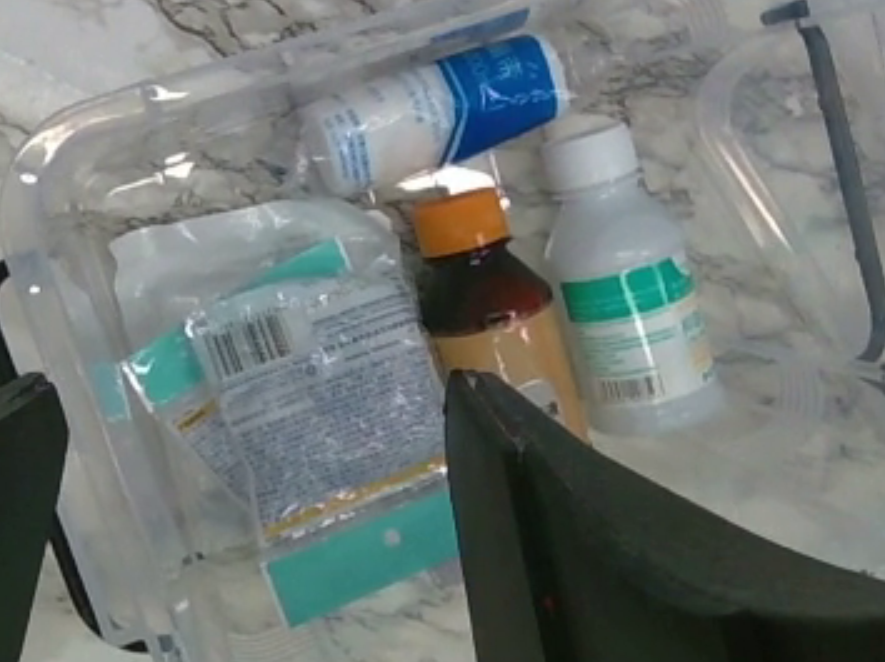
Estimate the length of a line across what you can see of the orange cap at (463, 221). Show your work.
Actual span ≈ 2.7 cm
Edges: (418, 231), (504, 213)
Span in the image = √((504 − 418)² + (231 − 213)²) = 88 px
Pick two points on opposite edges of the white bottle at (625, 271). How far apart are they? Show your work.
Actual span ≈ 3.9 cm
Edges: (559, 289), (682, 257)
Span in the image = √((682 − 559)² + (289 − 257)²) = 127 px
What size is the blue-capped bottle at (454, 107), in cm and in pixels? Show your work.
Actual span ≈ 8.4 cm
Edges: (308, 157), (562, 72)
Span in the image = √((562 − 308)² + (157 − 72)²) = 268 px
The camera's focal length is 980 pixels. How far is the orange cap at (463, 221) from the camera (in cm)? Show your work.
Distance from the camera = focal length × actual span / span in the image = 980 × 2.7 / 88 = 30.1 cm
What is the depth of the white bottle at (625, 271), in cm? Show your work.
Distance from the camera = focal length × actual span / span in the image = 980 × 3.9 / 127 = 30.1 cm
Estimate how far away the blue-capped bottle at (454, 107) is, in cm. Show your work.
Distance from the camera = focal length × actual span / span in the image = 980 × 8.4 / 268 = 30.7 cm
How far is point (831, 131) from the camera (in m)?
0.29
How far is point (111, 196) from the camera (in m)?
0.32
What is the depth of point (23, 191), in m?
0.20
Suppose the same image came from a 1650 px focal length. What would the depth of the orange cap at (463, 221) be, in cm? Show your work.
Distance from the camera = focal length × actual span / span in the image = 1650 × 2.7 / 88 = 50.6 cm
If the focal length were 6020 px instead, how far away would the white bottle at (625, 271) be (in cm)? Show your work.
Distance from the camera = focal length × actual span / span in the image = 6020 × 3.9 / 127 = 184.9 cm
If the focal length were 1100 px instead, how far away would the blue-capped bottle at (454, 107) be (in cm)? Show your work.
Distance from the camera = focal length × actual span / span in the image = 1100 × 8.4 / 268 = 34.5 cm
